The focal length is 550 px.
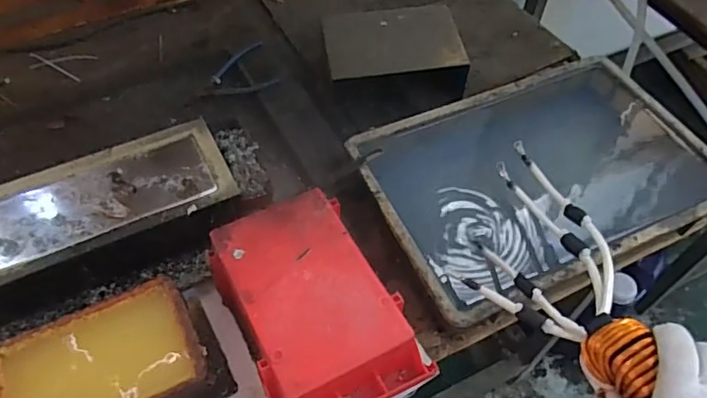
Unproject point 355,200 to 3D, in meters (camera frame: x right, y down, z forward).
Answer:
(0.001, 0.003, 0.754)

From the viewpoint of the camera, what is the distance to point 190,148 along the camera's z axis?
690 millimetres

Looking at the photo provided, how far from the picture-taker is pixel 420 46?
2.753ft

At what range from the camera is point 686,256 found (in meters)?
1.323

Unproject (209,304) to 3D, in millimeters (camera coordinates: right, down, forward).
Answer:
(-174, 127, 649)

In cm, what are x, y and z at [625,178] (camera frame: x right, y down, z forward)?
(39.6, -2.9, 81.4)

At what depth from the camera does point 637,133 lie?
801 mm

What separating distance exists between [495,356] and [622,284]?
15.66 inches

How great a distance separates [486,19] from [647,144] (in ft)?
1.264

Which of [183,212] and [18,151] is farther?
[18,151]

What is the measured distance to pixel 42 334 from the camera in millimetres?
561

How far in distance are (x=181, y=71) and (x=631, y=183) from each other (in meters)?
0.713

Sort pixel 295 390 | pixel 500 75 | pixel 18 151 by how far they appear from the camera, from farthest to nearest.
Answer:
pixel 500 75, pixel 18 151, pixel 295 390

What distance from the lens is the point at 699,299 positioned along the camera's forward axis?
1.574m

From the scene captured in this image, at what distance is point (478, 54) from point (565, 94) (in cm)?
17.7

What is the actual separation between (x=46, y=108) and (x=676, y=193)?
0.930 metres

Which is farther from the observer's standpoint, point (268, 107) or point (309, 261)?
point (268, 107)

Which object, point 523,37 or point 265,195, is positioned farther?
point 523,37

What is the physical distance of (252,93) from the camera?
0.870m

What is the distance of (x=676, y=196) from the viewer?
75.7cm

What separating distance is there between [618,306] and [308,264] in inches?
35.08

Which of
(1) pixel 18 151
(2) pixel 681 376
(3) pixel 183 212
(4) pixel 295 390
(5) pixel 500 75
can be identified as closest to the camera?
(2) pixel 681 376

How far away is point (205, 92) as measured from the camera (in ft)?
2.851
